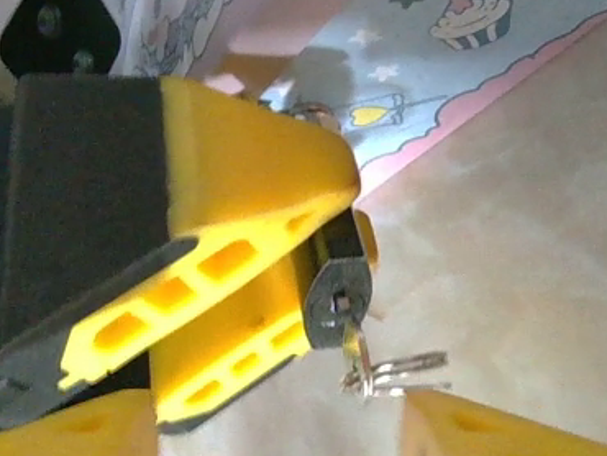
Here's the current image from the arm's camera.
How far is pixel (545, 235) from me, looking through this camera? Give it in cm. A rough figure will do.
15
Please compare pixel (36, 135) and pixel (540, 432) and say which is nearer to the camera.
pixel (540, 432)
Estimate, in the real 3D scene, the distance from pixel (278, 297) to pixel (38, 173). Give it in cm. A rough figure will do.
5
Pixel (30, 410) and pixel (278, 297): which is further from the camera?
pixel (278, 297)
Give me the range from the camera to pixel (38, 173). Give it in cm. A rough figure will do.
11
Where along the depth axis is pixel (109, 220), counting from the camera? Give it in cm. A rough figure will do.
11
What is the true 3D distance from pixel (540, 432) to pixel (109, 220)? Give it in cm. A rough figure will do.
7
